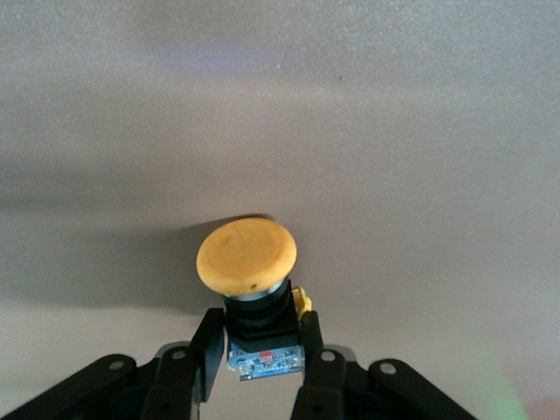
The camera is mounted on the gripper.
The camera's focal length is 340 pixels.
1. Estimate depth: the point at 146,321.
0.172 meters
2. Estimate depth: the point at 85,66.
0.104 meters
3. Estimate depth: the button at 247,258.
0.125 meters
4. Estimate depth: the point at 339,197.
0.144 meters
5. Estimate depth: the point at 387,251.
0.166 meters
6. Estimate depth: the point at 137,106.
0.112 meters
